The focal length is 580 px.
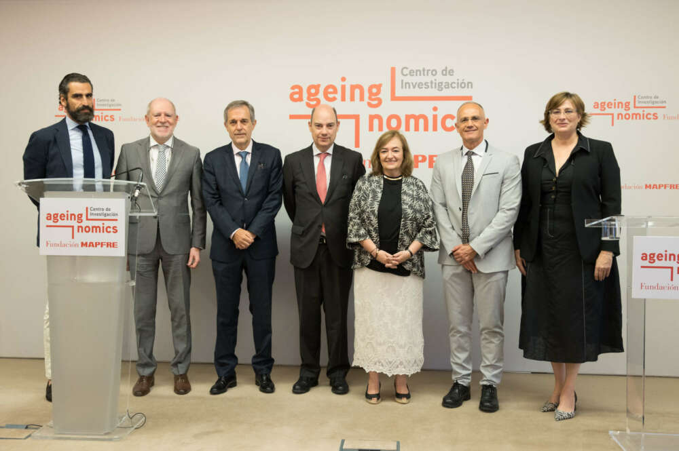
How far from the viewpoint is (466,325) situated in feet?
12.1

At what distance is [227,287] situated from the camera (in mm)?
3902

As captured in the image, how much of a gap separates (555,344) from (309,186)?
1.80 m

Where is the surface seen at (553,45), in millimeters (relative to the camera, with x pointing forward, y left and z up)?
(4402, -1615, 1357)

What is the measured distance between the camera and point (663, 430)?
2732mm

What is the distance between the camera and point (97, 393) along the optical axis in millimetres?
2865

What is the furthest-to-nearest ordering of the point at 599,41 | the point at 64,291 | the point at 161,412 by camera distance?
the point at 599,41
the point at 161,412
the point at 64,291

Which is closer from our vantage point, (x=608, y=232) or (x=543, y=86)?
(x=608, y=232)

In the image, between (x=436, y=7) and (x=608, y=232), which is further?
(x=436, y=7)

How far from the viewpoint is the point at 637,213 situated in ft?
14.5

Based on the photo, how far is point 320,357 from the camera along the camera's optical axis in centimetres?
437

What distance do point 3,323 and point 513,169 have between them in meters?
4.17

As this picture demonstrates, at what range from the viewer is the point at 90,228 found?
9.34 ft

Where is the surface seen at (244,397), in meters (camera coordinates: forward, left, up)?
(3.74, 0.61, -1.10)

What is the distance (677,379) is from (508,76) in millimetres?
2547

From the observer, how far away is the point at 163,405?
354 centimetres

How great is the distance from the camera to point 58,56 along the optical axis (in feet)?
15.5

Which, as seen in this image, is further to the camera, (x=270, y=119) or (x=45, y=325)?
(x=270, y=119)

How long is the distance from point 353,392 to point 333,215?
3.87 feet

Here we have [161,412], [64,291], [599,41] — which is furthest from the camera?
[599,41]

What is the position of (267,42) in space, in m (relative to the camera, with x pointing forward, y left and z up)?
(4.60, 0.56, 1.44)

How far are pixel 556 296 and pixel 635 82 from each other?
6.66 feet

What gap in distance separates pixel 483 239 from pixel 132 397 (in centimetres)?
240
